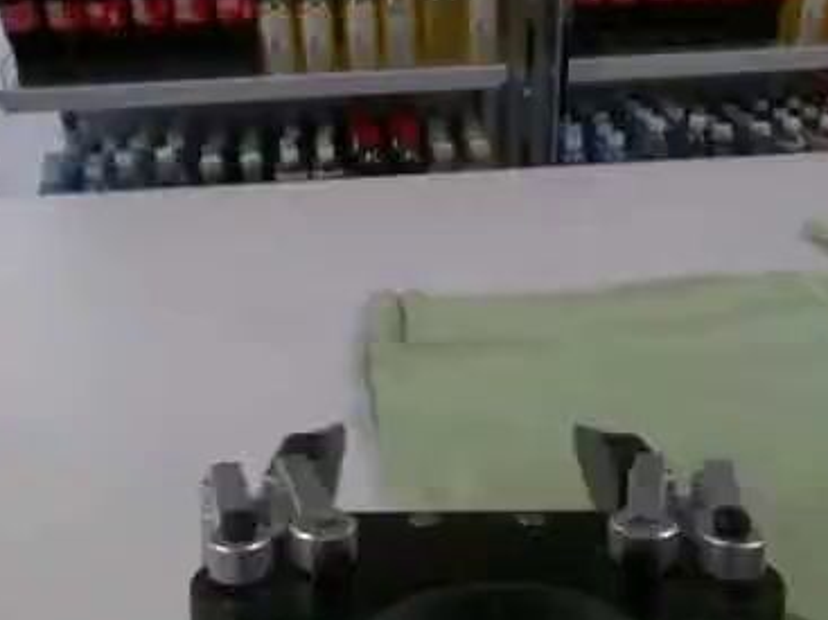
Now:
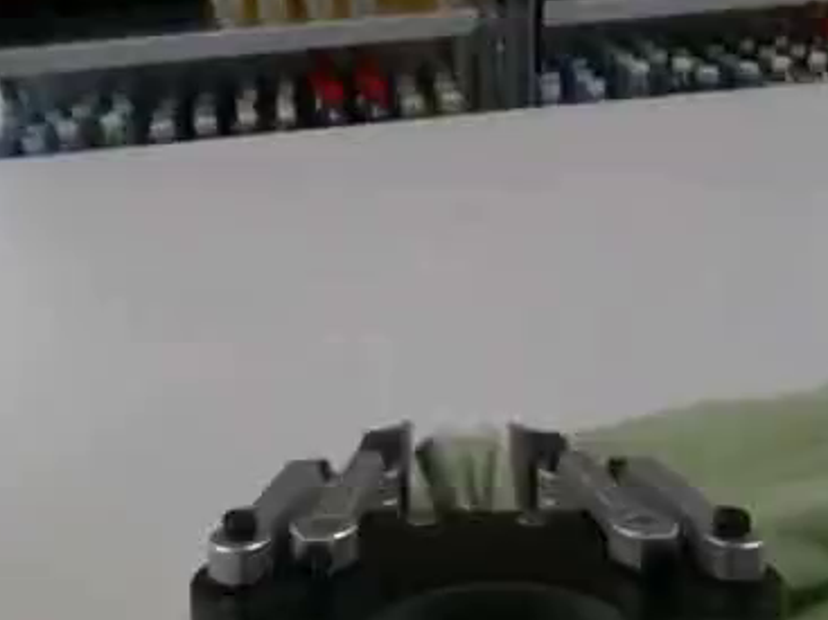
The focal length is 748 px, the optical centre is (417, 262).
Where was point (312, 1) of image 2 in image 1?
[355, 52]
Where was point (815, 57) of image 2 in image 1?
[826, 119]
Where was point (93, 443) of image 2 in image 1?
[191, 424]
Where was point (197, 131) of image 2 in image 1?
[242, 167]
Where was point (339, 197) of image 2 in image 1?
[381, 238]
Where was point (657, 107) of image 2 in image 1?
[659, 170]
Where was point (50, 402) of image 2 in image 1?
[155, 393]
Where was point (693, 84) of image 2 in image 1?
[708, 141]
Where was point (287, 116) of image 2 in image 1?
[326, 154]
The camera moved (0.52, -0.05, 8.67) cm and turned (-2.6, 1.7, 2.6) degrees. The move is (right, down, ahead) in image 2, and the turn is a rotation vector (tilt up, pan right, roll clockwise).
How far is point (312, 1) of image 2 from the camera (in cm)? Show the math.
Match in image 1: (355, 52)
Lens distortion: small
Without the rotation = (355, 52) rotated by (2.6, -1.7, -2.6) degrees = (321, 18)
Disparity in y = 18 − 1 = 17 px
Pixels from centre = 18 − 262 = -244 px
Depth = (focal length × move down − pixels from centre × move ahead) / disparity = (748 × (-0.05) − (-244) × 8.67) / 17 = (-37.4 − (-2115.48)) / 17 = 2078.08 / 17 = 122.2 cm
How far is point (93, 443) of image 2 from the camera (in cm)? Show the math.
Match in image 1: (191, 424)
Lens distortion: small
Without the rotation = (191, 424) rotated by (2.6, -1.7, -2.6) degrees = (176, 401)
Disparity in x = 176 − 93 = 83 px
Pixels from centre = 176 − 417 = -241 px
Depth = (focal length × move right − pixels from centre × move ahead) / disparity = (748 × 0.52 − (-241) × 8.67) / 83 = (388.96 − (-2089.47)) / 83 = 2478.43 / 83 = 29.9 cm
